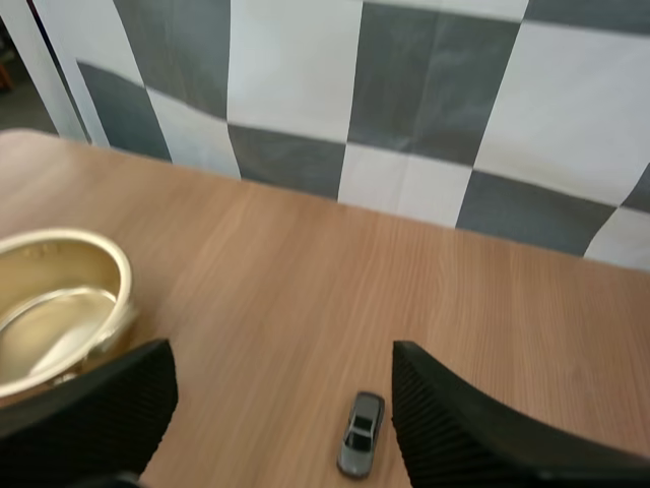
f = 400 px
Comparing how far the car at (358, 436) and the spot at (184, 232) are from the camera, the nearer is the car at (358, 436).
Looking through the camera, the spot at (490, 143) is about 44cm away.
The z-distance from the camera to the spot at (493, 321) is 41cm.
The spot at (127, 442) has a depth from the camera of 9cm.
